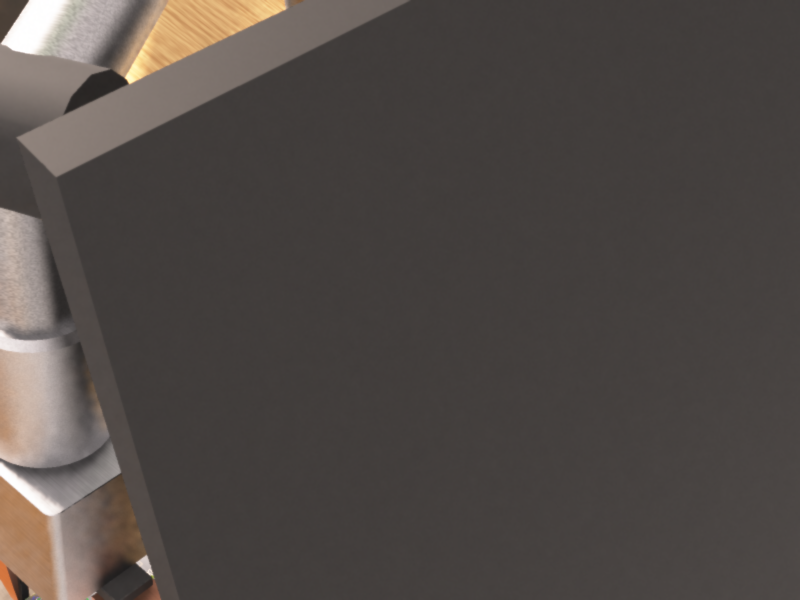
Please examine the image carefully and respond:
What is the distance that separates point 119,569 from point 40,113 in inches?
8.32

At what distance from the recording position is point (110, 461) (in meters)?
0.470

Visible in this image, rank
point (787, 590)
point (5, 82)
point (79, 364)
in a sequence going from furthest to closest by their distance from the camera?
point (787, 590)
point (79, 364)
point (5, 82)

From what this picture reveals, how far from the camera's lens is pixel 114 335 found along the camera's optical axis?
344 mm

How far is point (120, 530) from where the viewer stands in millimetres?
485

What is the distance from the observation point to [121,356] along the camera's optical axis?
1.151 feet

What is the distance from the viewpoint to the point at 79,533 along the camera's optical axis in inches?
18.28

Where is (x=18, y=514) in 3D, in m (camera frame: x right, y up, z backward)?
(-0.144, -0.081, -0.465)

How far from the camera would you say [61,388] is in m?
0.438

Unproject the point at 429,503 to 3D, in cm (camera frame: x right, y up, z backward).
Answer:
(1.3, -9.0, -54.3)

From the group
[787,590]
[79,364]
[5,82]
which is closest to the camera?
[5,82]

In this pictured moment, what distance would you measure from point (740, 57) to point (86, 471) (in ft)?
1.009

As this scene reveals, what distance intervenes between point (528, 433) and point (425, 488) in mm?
66

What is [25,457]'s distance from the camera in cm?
45.7

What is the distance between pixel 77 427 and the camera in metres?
0.454

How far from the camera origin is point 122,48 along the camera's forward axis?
0.413 metres

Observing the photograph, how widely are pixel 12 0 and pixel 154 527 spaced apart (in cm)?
59.0

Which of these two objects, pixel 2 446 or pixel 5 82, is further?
pixel 2 446

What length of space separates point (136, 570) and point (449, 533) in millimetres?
150

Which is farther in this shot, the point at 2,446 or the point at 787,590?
the point at 787,590

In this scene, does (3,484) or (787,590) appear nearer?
(3,484)

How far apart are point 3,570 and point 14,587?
0.011 metres

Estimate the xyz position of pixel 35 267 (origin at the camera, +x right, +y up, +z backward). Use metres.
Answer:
(-0.121, 0.011, -0.409)
